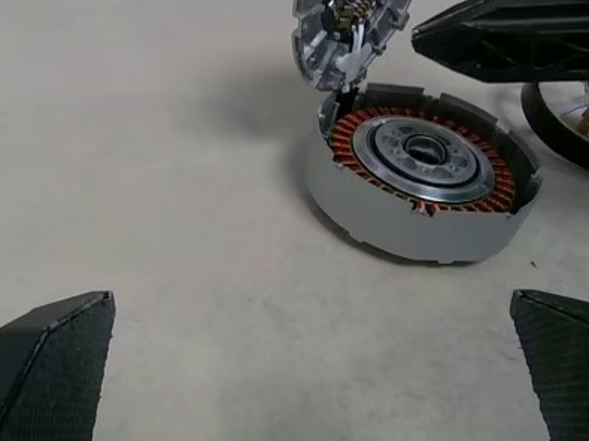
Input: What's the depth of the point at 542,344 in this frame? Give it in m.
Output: around 0.10 m
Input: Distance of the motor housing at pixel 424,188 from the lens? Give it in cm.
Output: around 18 cm
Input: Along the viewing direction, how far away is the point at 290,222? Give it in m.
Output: around 0.19 m
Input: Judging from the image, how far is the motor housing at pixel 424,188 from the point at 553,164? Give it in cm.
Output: around 9 cm
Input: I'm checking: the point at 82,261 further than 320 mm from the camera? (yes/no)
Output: no
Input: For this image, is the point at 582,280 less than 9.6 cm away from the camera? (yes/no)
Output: no
